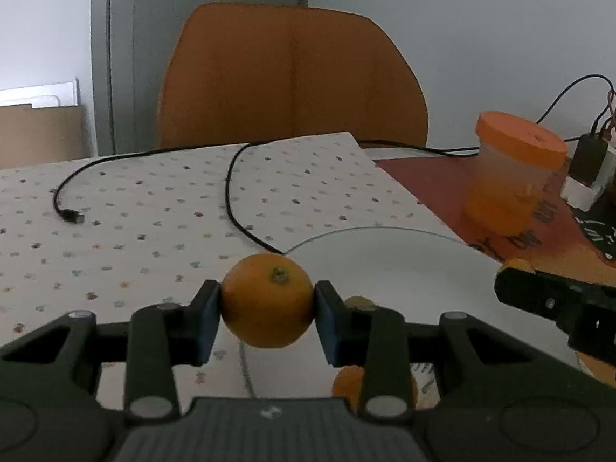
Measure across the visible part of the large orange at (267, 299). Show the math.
Real span: about 3.6 cm
Edges: (267, 253), (267, 347)
Apparent span = 347 - 253 = 94 px
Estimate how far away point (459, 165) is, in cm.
51.9
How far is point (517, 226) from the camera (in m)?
0.37
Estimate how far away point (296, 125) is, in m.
0.71
